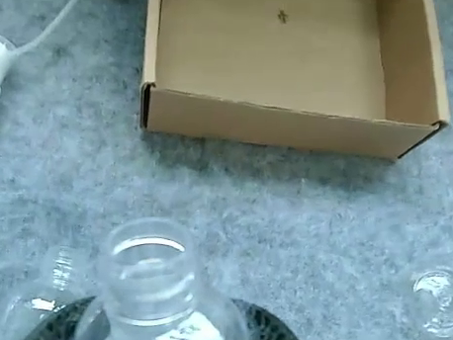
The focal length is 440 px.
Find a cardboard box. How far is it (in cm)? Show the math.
Pixel: (269, 126)
Edges: (142, 73), (444, 73)
Size in pixels = 444 - 142 = 302 px
Physical size ≈ 15.7 cm
Distance from the camera = focal length * physical size / size in pixels = 440 * 15.7 / 302 = 22.9 cm
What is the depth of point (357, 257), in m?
0.240
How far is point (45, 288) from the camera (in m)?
0.213
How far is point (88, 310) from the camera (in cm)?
11.7
